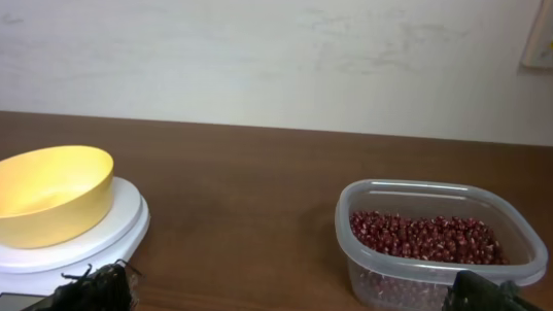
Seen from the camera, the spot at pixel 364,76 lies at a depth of 57.1 cm.
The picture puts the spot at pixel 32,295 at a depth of 27.3 cm.
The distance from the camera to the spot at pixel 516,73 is 53.3 cm.
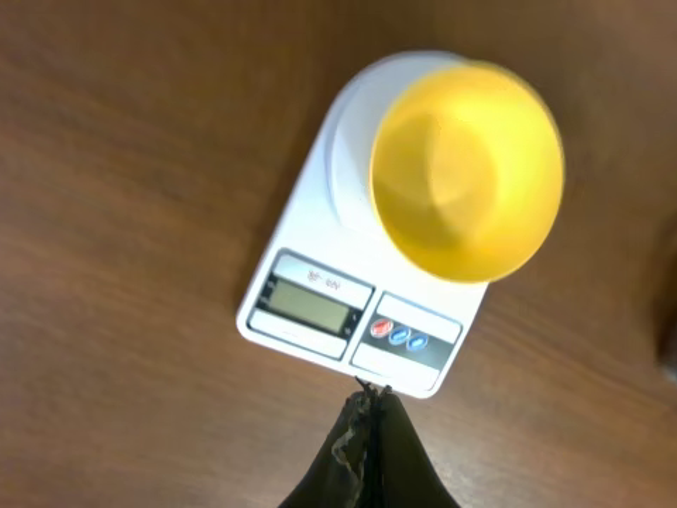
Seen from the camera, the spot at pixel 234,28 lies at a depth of 29.0 cm.
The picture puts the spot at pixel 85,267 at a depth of 28.3 cm.
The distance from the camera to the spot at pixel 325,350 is 30.5 cm.
